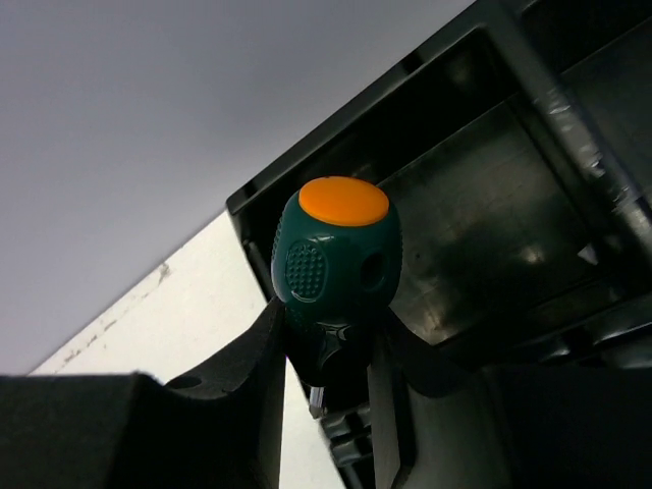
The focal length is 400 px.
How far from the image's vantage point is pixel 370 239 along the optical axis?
9.3 centimetres

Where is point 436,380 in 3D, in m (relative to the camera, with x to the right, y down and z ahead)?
(0.020, 0.025, 0.075)

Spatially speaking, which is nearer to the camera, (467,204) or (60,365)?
(467,204)

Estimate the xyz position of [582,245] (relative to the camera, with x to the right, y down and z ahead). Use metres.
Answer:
(0.119, -0.001, 0.187)

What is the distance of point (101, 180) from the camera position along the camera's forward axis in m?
0.21

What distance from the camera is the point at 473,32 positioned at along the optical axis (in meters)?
0.14

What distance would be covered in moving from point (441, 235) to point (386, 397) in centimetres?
14.2

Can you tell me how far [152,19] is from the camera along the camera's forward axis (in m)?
0.14

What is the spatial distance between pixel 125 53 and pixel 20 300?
0.22 metres

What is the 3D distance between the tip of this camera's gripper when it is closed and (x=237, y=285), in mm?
153

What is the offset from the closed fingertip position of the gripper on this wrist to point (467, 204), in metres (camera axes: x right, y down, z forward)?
(0.074, -0.046, 0.063)

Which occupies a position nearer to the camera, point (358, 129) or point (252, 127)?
point (358, 129)

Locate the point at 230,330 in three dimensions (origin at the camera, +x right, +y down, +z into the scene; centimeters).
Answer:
(-7.3, 6.0, 29.0)

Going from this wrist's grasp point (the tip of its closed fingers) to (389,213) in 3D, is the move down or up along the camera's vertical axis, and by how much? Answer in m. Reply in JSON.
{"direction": "up", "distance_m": 0.032}

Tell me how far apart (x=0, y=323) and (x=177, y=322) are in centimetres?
12.7

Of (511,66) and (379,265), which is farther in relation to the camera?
(511,66)

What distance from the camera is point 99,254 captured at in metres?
0.27

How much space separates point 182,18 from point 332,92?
0.10 meters

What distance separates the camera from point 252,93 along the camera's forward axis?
0.20m

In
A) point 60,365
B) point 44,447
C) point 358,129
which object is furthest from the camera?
point 60,365

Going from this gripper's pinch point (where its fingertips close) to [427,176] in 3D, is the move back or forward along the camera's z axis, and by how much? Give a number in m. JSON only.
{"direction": "forward", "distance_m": 0.071}

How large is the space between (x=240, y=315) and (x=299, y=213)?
205 mm

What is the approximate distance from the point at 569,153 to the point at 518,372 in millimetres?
113

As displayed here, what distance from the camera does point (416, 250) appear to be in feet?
0.73

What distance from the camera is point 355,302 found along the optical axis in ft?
0.32

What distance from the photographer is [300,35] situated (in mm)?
182

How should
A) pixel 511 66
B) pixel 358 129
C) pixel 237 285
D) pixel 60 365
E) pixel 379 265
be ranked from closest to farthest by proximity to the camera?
pixel 379 265 < pixel 511 66 < pixel 358 129 < pixel 237 285 < pixel 60 365
